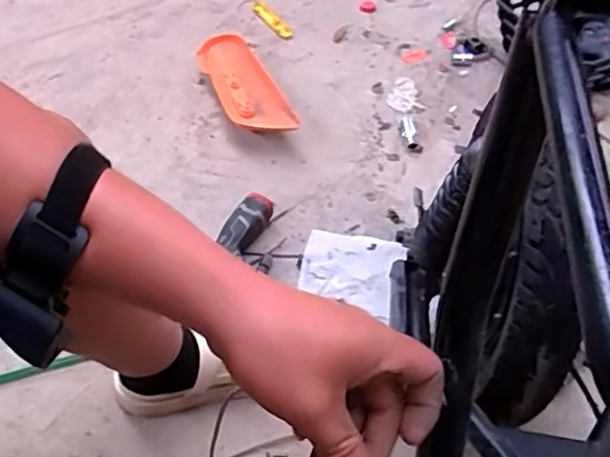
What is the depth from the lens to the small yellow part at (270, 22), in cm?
145.4
